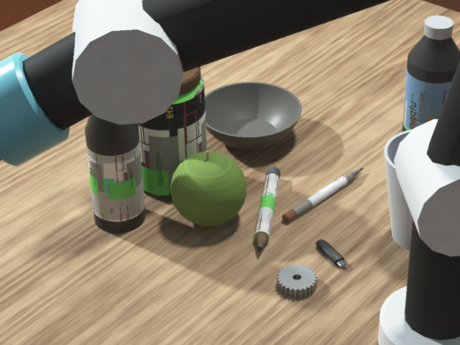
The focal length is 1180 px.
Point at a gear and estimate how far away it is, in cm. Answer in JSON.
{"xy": [297, 281], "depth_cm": 111.5}
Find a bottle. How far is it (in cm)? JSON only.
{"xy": [115, 175], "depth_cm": 115.6}
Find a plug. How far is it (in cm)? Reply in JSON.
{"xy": [330, 253], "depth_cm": 115.2}
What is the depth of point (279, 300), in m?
1.109
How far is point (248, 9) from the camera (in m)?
0.822
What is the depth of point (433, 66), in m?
1.253
